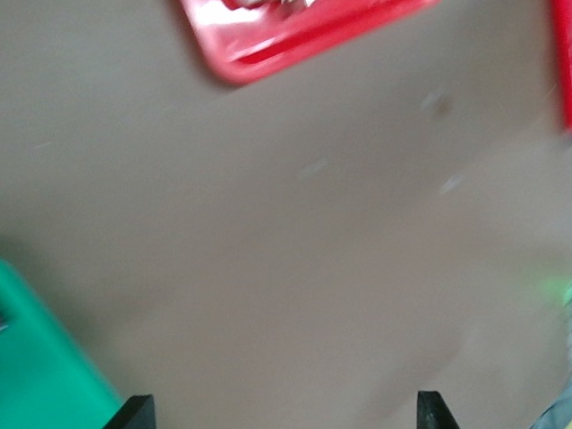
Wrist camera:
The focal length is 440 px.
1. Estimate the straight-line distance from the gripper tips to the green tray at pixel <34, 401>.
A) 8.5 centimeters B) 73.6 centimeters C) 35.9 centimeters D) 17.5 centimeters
C)
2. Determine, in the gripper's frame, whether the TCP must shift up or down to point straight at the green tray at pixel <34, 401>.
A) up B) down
B)
